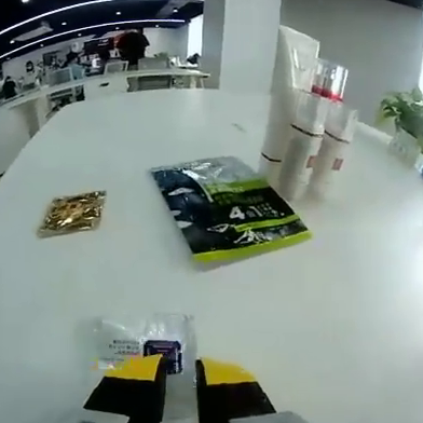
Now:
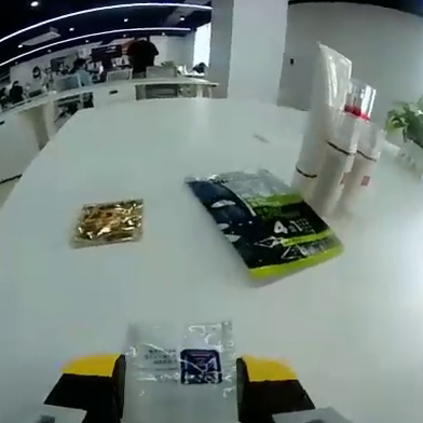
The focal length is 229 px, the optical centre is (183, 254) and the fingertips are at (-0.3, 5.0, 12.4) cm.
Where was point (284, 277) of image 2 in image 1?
[236, 262]
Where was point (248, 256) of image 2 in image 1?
[196, 241]
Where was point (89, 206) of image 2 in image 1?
[57, 199]
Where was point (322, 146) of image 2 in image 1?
[285, 128]
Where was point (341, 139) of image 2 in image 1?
[305, 120]
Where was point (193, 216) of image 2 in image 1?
[151, 204]
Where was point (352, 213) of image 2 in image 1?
[324, 198]
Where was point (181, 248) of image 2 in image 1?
[134, 235]
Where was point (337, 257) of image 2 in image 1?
[302, 242]
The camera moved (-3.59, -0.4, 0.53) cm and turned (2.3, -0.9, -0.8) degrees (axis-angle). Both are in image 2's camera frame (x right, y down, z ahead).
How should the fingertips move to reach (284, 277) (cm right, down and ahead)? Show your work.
Match in image 1: (236, 262)
Lens distortion: too large to triangulate
Depth by eye ≈ 15.9 cm
Right of the camera ≈ 7.6 cm
Down from the camera ≈ 1.8 cm
Offset = (right, down, depth) - fingertips = (7.6, 1.8, 15.9) - (-0.3, 5.0, 12.4) = (7.9, -3.2, 3.5) cm
Between the fingers? no
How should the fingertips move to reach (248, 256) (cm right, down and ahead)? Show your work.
Match in image 1: (196, 241)
Lens distortion: small
Without the rotation = (196, 241) rotated by (-2.3, 0.9, 0.8) degrees = (200, 250)
Shift in x = 200 - 248 = -48 px
Pixels from centre = 200 - 183 = 17 px
Depth = (focal length × move right - pixels from centre × move ahead) / shift = (229 × (-3.59) - 17 × 0.53) / (-48) = (-822.11 - 9.01) / (-48) = -831.12 / (-48) = 17.3 cm
Right of the camera ≈ 5.1 cm
Down from the camera ≈ 0.2 cm
Offset = (right, down, depth) - fingertips = (5.1, 0.2, 17.3) - (-0.3, 5.0, 12.4) = (5.4, -4.8, 4.9) cm
Between the fingers? no
